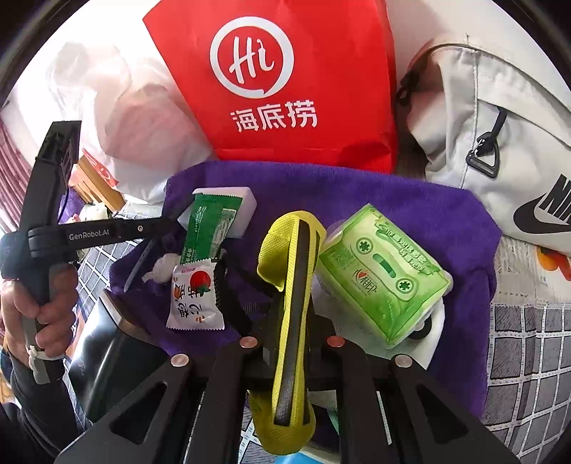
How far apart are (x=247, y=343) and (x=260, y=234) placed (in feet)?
0.490

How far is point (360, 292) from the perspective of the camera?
0.107 m

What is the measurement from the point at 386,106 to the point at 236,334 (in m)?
0.224

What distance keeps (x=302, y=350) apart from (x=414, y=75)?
265 mm

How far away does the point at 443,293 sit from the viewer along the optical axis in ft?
0.319

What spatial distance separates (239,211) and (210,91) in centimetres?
14.0

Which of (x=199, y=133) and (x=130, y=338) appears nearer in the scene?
(x=130, y=338)

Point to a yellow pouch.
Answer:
[289, 286]

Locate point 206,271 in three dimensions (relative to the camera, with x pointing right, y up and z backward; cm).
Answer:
(-7.3, -2.5, -18.2)

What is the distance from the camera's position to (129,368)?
0.417ft

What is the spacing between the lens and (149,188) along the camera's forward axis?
276mm

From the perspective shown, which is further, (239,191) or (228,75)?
(239,191)

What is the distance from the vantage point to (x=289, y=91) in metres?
0.160

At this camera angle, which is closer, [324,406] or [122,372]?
[324,406]

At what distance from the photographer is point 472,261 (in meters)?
0.121

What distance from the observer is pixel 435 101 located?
139mm

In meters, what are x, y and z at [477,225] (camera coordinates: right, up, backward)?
(0.149, 0.014, -0.128)

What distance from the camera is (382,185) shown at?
18.4 cm
